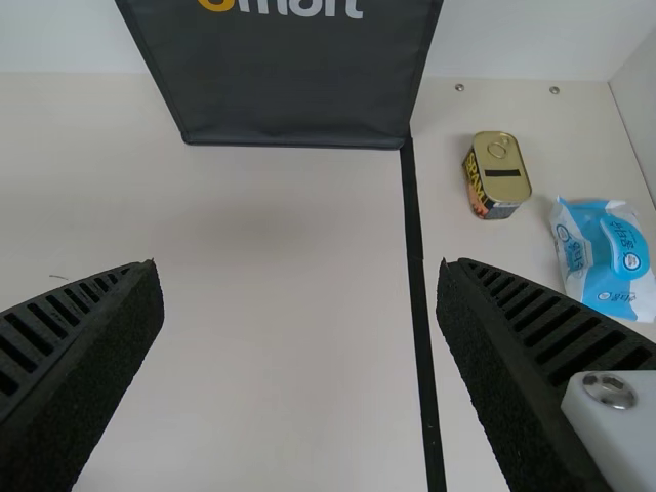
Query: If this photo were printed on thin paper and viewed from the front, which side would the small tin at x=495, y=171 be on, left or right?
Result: right
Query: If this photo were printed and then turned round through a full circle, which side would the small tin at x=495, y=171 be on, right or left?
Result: right
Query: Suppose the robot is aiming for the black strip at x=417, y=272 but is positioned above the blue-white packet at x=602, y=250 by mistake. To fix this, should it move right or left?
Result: left
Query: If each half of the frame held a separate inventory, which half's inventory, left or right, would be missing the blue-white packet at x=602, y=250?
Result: left
